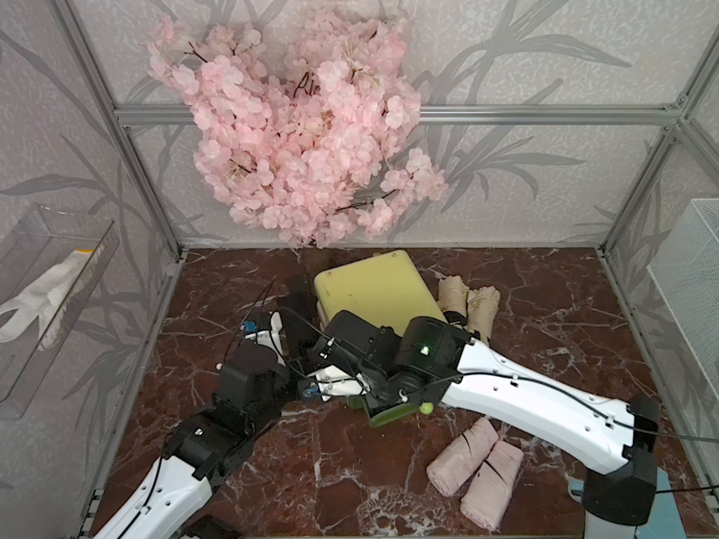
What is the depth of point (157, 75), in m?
0.592
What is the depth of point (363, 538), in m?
0.793
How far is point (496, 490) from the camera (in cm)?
80.3
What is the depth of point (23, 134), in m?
0.748
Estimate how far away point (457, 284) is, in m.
1.093
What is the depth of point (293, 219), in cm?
80.7
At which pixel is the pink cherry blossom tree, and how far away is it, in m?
(313, 131), 0.715 m
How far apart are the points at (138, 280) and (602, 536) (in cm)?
105.9
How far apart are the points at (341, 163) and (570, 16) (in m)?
0.542
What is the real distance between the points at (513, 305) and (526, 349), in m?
0.123
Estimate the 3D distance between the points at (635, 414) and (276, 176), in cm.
58.1
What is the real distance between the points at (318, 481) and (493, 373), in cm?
52.5
